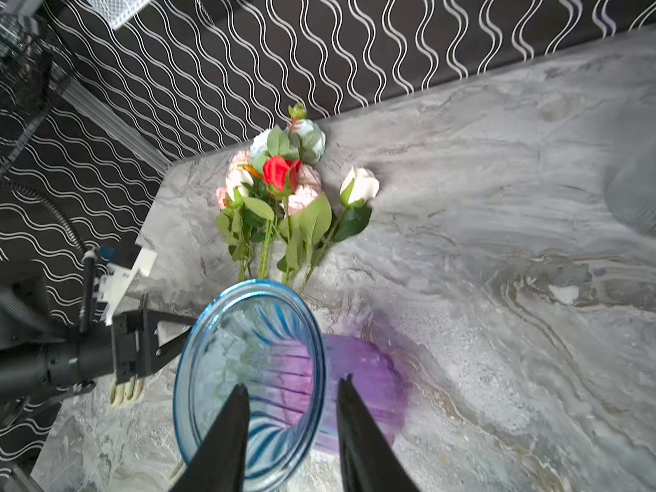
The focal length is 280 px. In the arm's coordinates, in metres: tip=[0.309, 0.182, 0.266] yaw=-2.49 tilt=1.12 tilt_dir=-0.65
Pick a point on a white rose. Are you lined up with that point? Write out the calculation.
White rose: pixel (365, 186)
Where the gripper would land if it went straight down: (410, 419)
Gap right in the image ≈ 0.008 m (measured in the arm's xy plane; from this camera angle, the point appears left of the landing spot)
Gap up in the image ≈ 0.261 m
Image right, in the arm's axes = (cos(yaw), sin(yaw)) = (cos(-2.49), sin(-2.49)) = (-0.795, -0.606)
Image up, in the arm's axes = (-sin(yaw), cos(yaw)) = (0.606, -0.795)
Move = gap right × image right + gap up × image up = 0.008 × (-0.795, -0.606) + 0.261 × (0.606, -0.795) = (0.152, -0.212) m
New position = tip + move = (0.309, 0.182) + (0.152, -0.212) = (0.461, -0.030) m
Distance to move = √(0.152² + (-0.212)²) = 0.261 m
Lined up (within 0.02 m)? 0.261 ≥ 0.02, so no
